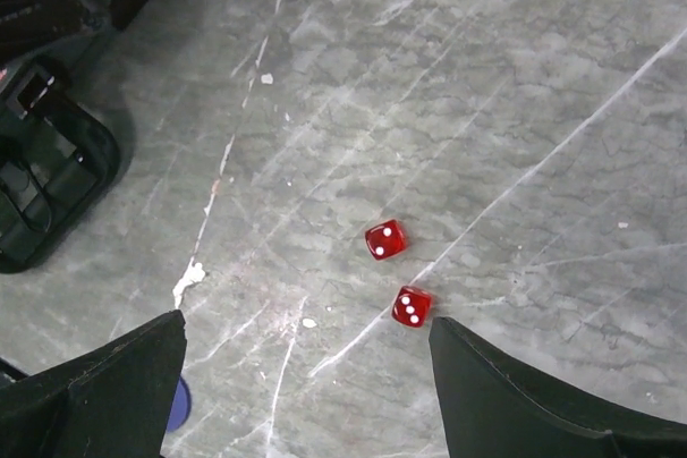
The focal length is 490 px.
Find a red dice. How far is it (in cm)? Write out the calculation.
Position in the image: (387, 242)
Opposite edges: (369, 247), (403, 232)
Apparent span = sqrt((403 - 369)^2 + (247 - 232)^2) = 37 px
Actual span: about 2.0 cm
Depth = focal length * actual span / apparent span = 490 * 2.0 / 37 = 26.5 cm
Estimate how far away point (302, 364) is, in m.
0.297
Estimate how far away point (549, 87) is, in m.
0.241
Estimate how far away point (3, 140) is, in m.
0.306
